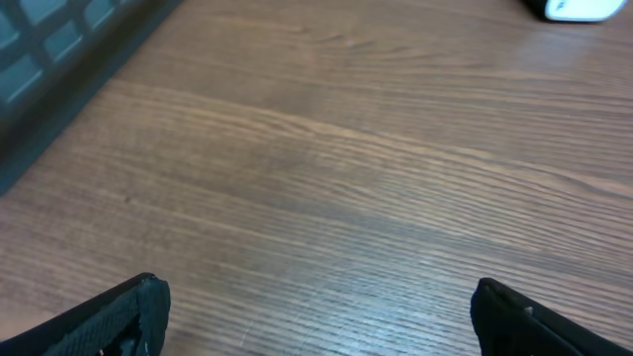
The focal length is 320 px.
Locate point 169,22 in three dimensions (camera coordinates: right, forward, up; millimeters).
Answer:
(-139, 300, 148)

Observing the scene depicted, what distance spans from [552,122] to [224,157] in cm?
25.9

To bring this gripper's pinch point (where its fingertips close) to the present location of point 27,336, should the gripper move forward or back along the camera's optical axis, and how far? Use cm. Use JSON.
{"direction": "back", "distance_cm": 3.6}

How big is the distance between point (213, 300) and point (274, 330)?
34 mm

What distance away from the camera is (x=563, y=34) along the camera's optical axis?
34.5 cm

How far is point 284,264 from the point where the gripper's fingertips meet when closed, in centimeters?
8.0

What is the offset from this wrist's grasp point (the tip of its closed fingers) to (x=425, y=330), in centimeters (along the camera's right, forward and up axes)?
(5.4, 6.3, -4.1)

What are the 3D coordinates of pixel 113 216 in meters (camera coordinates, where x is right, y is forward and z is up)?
(-0.116, 0.181, -0.021)

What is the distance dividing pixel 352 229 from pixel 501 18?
12.86 inches

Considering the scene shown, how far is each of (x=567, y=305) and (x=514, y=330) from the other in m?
0.132

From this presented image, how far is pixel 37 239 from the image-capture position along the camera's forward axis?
17.0cm

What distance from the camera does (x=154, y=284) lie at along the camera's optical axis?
0.307ft

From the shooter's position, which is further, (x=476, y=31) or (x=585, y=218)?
(x=476, y=31)

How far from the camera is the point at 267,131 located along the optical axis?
22.8 centimetres

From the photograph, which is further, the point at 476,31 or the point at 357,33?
the point at 476,31

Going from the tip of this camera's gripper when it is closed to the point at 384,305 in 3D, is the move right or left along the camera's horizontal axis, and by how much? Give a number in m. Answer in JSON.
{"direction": "right", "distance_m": 0.035}

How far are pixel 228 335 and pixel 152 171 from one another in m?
0.112

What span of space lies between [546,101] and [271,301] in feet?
0.913

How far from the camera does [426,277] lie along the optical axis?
0.571ft

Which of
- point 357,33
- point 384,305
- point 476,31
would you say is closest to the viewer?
point 384,305

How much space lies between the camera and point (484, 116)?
0.256 m

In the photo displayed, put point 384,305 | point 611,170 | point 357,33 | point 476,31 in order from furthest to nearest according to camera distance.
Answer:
point 476,31, point 357,33, point 611,170, point 384,305

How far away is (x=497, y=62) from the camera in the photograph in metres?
0.303

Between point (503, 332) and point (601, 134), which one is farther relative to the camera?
point (601, 134)

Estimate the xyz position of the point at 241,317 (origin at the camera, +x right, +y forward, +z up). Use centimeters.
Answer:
(-3.7, 15.5, -6.7)

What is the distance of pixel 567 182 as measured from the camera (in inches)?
8.72

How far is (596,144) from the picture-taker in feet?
0.809
